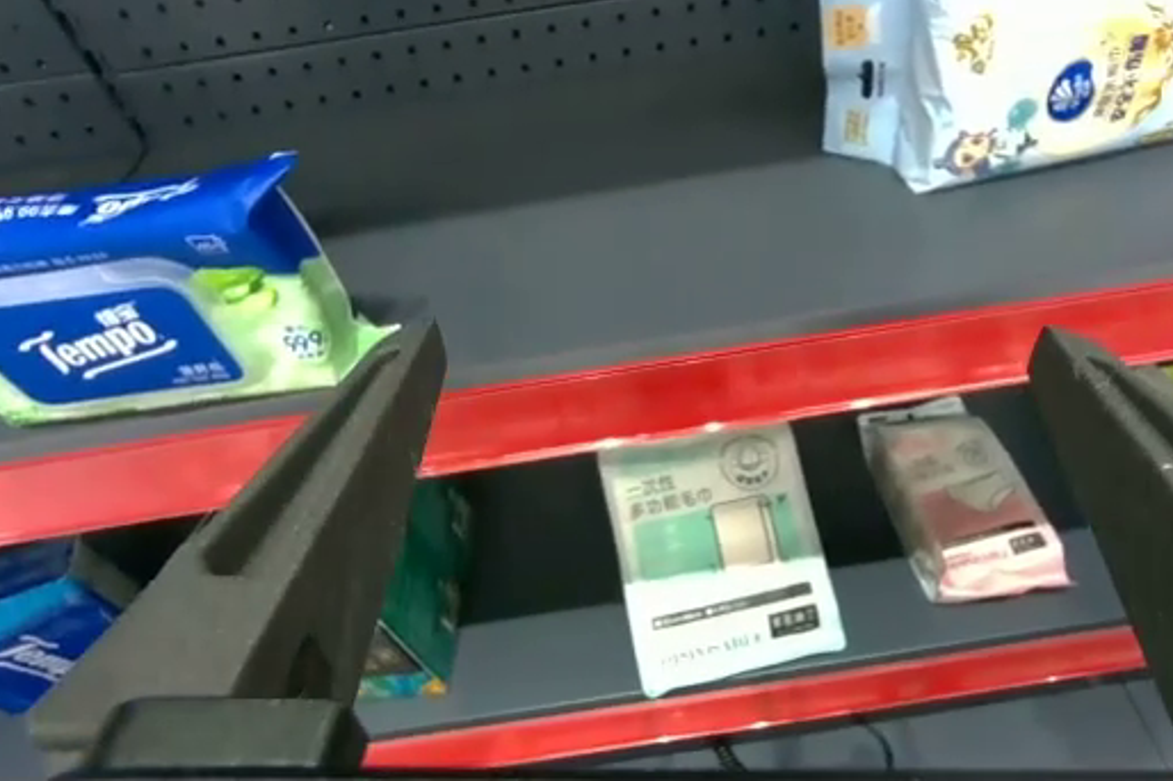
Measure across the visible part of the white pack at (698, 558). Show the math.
True size ≈ 16.2 cm
Opposite edges: (624, 575), (816, 532)
Apparent size = sqrt((816 - 624)^2 + (575 - 532)^2) = 197 px
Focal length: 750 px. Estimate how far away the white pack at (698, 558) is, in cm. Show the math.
Depth = focal length * true size / apparent size = 750 * 16.2 / 197 = 61.7 cm
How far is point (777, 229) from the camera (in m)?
0.390
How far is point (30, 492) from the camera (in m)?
0.347
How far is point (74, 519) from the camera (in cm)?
35.5
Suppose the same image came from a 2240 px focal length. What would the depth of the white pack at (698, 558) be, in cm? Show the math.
Depth = focal length * true size / apparent size = 2240 * 16.2 / 197 = 184.2 cm
